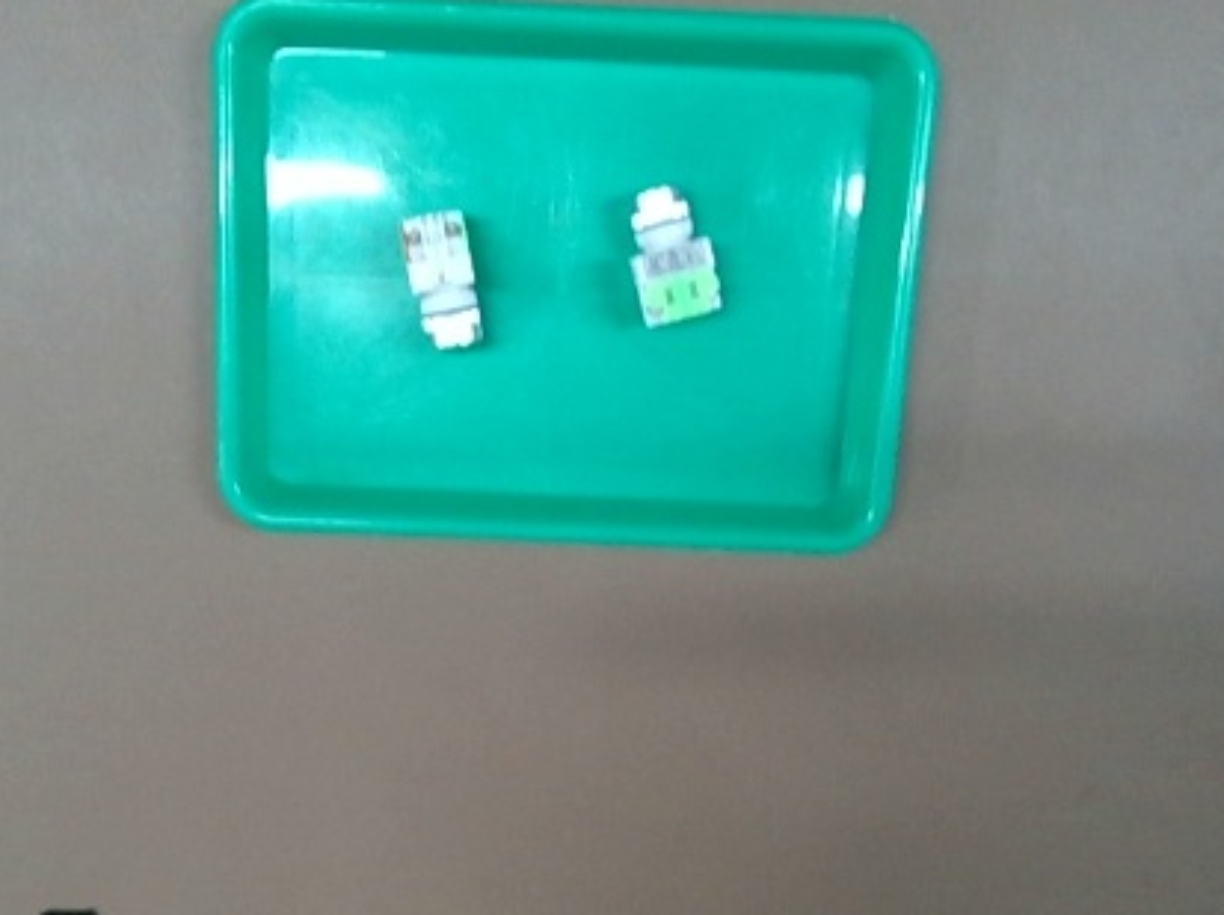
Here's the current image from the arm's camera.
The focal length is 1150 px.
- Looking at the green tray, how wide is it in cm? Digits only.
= 33.8
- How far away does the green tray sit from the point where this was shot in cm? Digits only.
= 59.4
